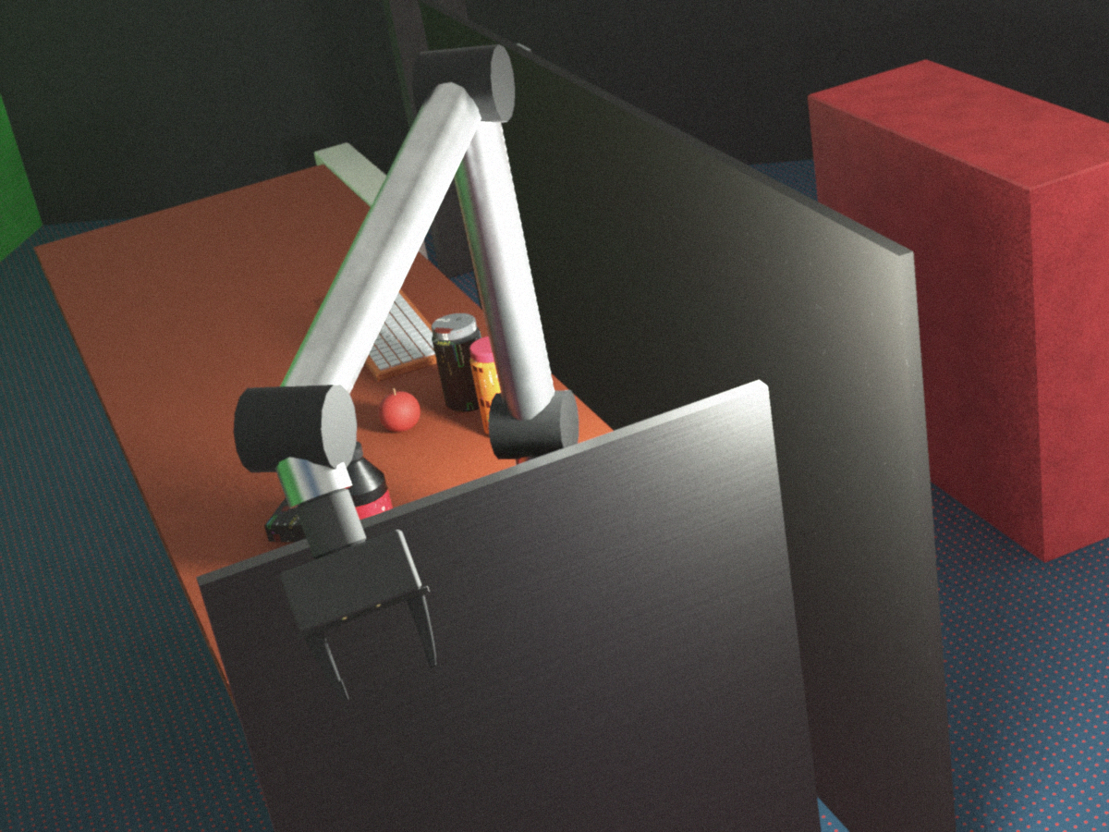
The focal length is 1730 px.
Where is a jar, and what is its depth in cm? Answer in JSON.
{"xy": [456, 360], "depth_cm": 255.4}
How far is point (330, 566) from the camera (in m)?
1.632
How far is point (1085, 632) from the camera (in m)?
3.293
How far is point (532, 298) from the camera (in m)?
2.028
